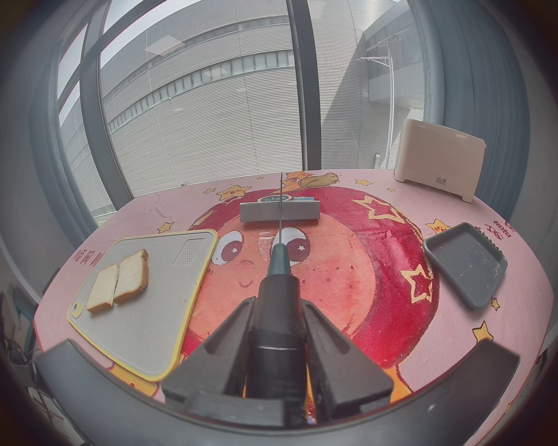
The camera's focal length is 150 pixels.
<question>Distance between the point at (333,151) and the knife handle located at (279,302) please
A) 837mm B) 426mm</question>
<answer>A) 837mm</answer>
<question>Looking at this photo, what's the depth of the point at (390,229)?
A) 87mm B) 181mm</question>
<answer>B) 181mm</answer>
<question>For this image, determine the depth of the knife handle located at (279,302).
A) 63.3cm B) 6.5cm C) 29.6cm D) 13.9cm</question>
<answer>B) 6.5cm</answer>
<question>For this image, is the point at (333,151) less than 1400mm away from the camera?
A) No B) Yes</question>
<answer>B) Yes</answer>
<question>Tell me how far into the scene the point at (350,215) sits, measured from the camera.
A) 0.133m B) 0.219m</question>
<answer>B) 0.219m</answer>
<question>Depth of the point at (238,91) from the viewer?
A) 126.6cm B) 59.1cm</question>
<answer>B) 59.1cm</answer>
